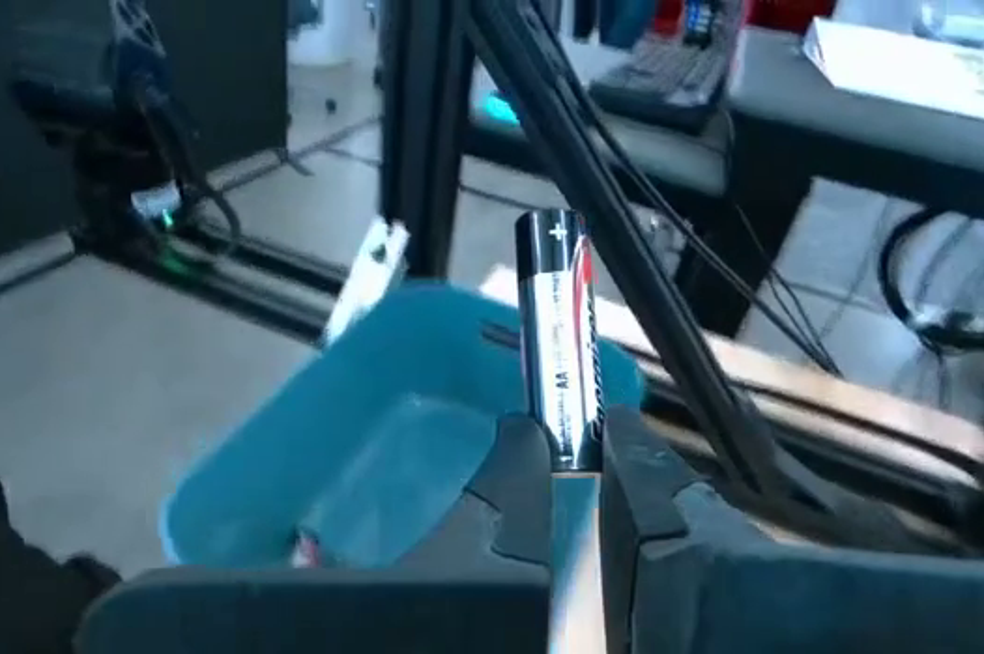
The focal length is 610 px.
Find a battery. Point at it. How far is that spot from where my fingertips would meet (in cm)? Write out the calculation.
Where the fingertips would meet: at (541, 443), depth ≈ 10.9 cm
Battery: at (556, 298), depth ≈ 11.2 cm
Ahead = object depth − fingertip depth = 11.2 − 10.9 = 0.3 cm
Right of the fingertips ≈ 0.3 cm
Down from the fingertips ≈ -2.6 cm
Distance = √(ahead² + right² + down²) = √(0.3² + 0.3² + (-2.6)²) = 2.6 cm
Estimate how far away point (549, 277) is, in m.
0.114
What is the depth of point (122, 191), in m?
0.423
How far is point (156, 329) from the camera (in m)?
1.676
